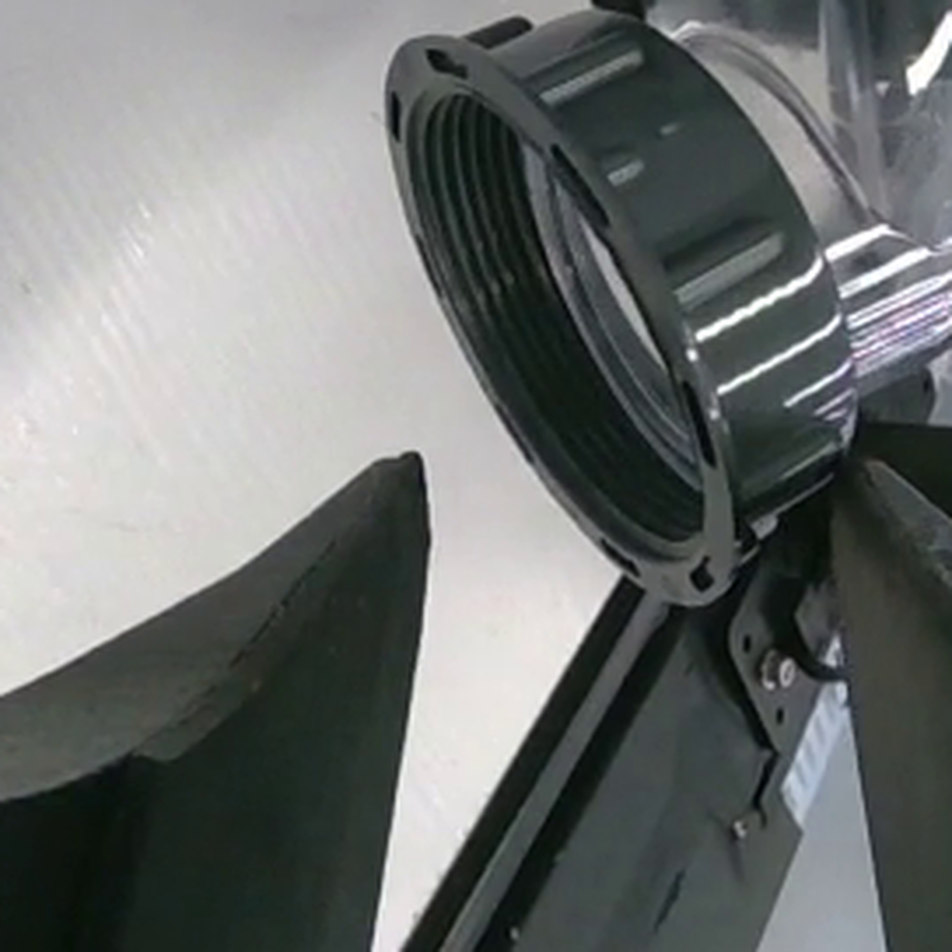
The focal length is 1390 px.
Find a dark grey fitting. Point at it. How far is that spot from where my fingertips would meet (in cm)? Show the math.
Where the fingertips would meet: pixel (611, 493), depth ≈ 14.9 cm
Dark grey fitting: pixel (607, 218), depth ≈ 12.9 cm
Ahead = object depth − fingertip depth = 12.9 − 14.9 = -2.0 cm
Right of the fingertips ≈ 0.0 cm
Down from the fingertips ≈ -2.8 cm
Distance = √(ahead² + right² + down²) = √((-2.0)² + 0.0² + (-2.8)²) = 3.4 cm
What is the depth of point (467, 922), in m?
0.371
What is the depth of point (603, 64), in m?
0.135
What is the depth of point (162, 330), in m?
0.280
